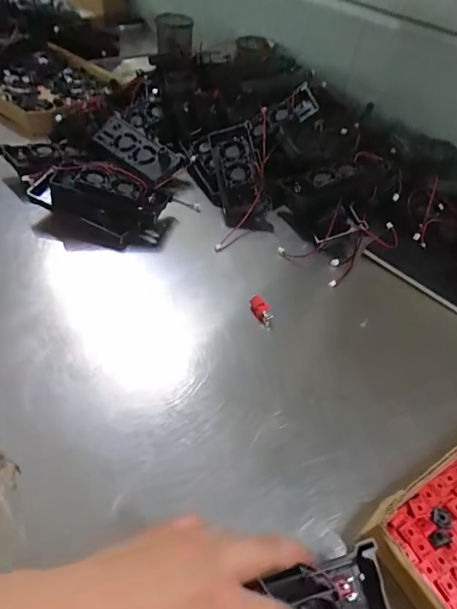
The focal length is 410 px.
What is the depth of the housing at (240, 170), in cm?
60.3
